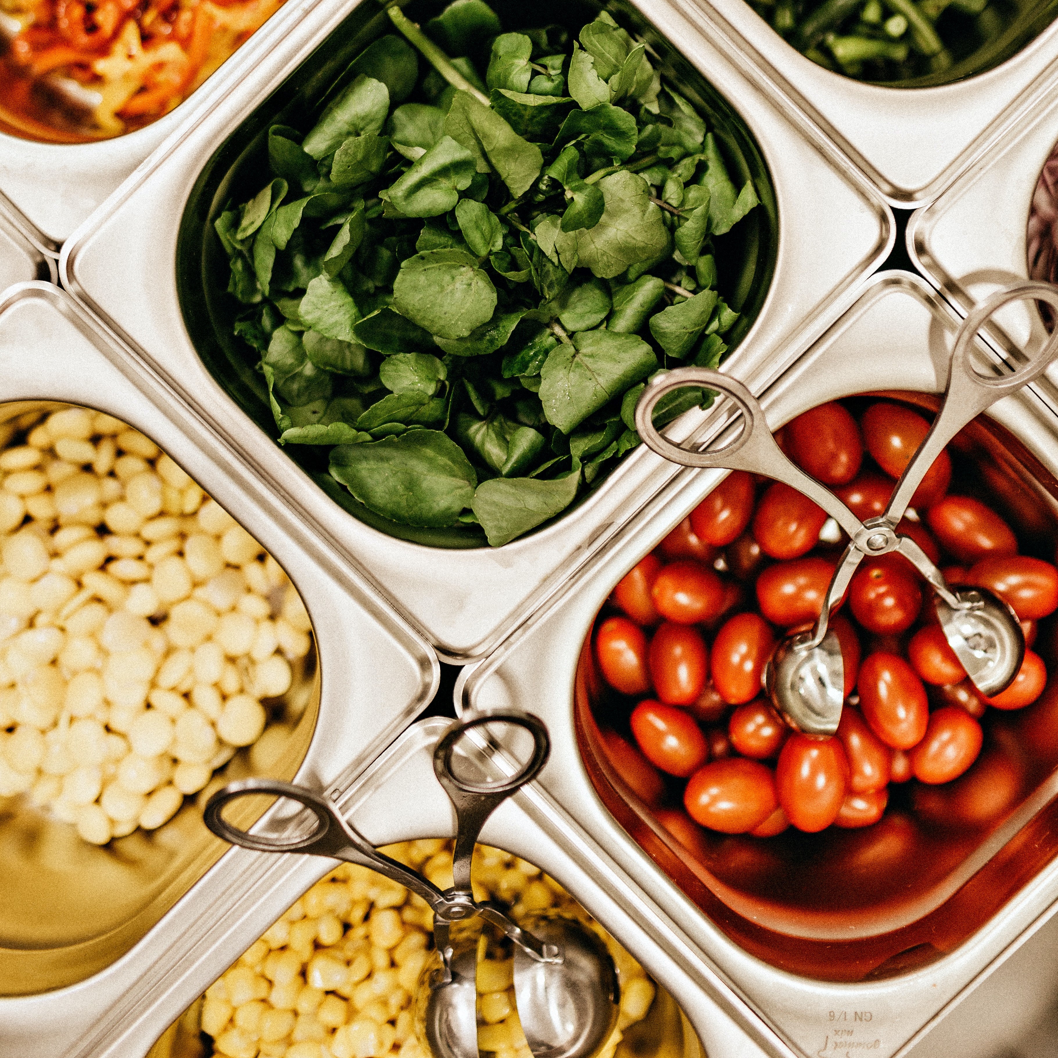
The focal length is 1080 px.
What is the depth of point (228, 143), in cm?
31.5
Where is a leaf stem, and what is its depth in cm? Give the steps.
Position in the image: (434, 55)
Edge pixels: (389, 8), (484, 105)
Apparent size = √((484 − 389)² + (105 − 8)²) = 136 px
True size ≈ 4.0 cm
Distance from the camera = focal length × true size / apparent size = 1080 × 4.0 / 136 = 31.8 cm
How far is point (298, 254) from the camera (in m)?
0.32
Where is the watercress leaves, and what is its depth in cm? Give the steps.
Position in the image: (444, 292)
Edge pixels: (397, 278), (495, 307)
Apparent size = √((495 − 397)² + (307 − 278)²) = 102 px
True size ≈ 2.8 cm
Distance from the camera = focal length × true size / apparent size = 1080 × 2.8 / 102 = 29.6 cm
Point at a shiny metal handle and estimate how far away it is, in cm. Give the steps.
Position in the image: (317, 838)
Edge pixels: (214, 794), (446, 899)
Apparent size = √((446 − 214)² + (899 − 794)²) = 255 px
True size ≈ 6.6 cm
Distance from the camera = focal length × true size / apparent size = 1080 × 6.6 / 255 = 28.0 cm
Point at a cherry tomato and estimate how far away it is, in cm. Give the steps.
Position in the image: (901, 446)
Edge pixels: (871, 405), (941, 496)
Apparent size = √((941 − 871)² + (496 − 405)²) = 115 px
True size ≈ 3.6 cm
Distance from the camera = focal length × true size / apparent size = 1080 × 3.6 / 115 = 33.8 cm
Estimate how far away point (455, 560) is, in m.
0.32
